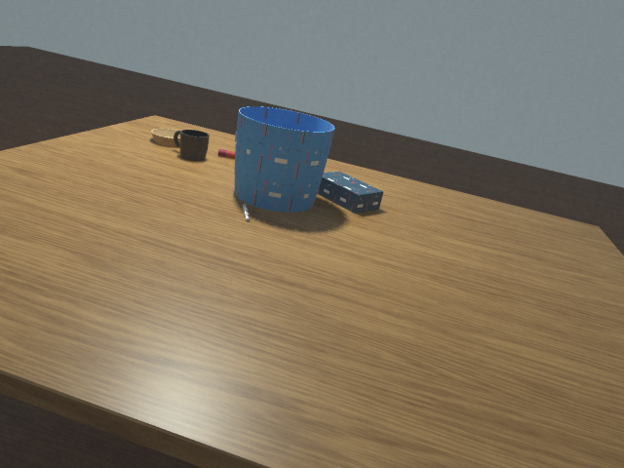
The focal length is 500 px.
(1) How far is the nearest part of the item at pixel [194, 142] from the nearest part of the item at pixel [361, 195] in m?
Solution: 0.290
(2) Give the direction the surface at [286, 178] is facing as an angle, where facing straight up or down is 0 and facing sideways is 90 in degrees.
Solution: 85
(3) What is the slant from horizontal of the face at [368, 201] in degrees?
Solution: 90
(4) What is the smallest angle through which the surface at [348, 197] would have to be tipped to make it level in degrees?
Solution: 89
